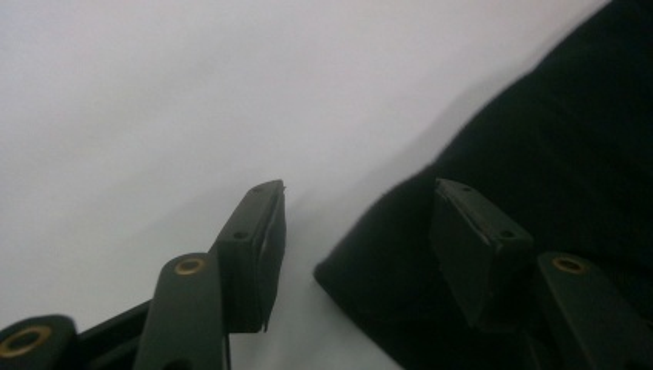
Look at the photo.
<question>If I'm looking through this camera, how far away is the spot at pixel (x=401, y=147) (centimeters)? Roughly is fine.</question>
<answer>17 centimeters.</answer>
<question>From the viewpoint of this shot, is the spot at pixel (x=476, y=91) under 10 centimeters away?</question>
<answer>Nope.</answer>
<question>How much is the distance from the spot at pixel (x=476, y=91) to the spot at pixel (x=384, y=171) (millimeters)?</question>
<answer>Close to 78 millimeters.</answer>
